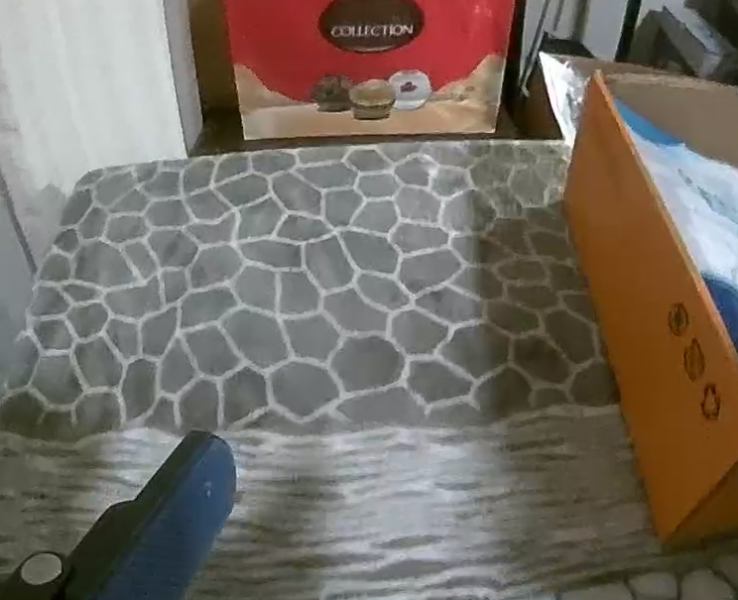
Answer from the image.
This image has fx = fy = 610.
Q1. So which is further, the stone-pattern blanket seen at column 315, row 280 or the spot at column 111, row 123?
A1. the spot at column 111, row 123

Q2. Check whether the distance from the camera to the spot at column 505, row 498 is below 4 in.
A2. no

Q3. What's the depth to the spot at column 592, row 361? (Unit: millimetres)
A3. around 298 mm

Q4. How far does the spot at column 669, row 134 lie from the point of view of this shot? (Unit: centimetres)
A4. around 34.4 cm

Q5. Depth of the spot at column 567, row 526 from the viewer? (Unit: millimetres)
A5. around 239 mm

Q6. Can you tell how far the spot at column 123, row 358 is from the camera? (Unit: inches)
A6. around 12.2 in

